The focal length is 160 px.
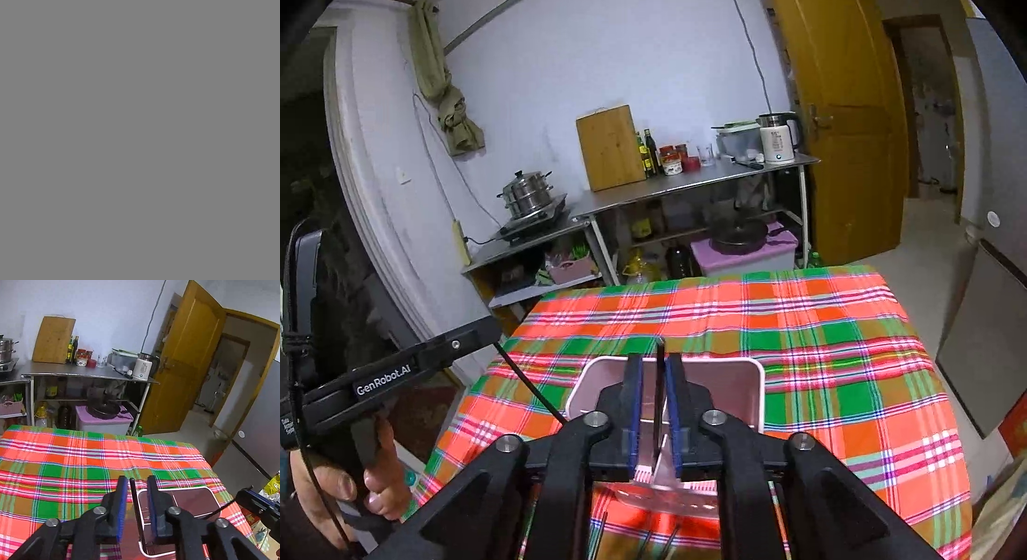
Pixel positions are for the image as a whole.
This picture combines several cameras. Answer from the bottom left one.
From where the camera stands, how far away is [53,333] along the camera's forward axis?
3.548ft

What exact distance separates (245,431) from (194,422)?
193.9 centimetres

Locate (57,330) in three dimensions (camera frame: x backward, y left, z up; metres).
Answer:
(-1.089, 0.720, 0.830)

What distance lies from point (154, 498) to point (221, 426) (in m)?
3.262

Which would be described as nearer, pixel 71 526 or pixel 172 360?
pixel 71 526

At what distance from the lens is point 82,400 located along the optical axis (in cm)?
145.8

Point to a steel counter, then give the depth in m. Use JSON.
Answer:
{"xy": [83, 370], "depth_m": 1.187}

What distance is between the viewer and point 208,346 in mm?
1709

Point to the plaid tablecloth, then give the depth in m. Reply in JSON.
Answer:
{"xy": [64, 471], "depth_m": 0.339}

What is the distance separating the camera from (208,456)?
2027 millimetres

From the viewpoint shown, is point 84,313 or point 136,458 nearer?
point 136,458

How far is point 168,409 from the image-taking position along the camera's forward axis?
1952 millimetres

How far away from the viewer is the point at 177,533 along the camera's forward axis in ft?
0.189

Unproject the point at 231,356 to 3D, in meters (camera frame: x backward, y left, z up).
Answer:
(-2.870, -2.022, 1.505)

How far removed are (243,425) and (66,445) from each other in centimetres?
121.2

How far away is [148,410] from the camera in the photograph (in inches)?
68.96

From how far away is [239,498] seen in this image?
141 mm

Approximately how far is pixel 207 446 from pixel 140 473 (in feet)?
7.182

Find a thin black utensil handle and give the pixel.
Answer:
[134,498]

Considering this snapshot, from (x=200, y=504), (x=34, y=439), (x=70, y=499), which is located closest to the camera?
(x=200, y=504)
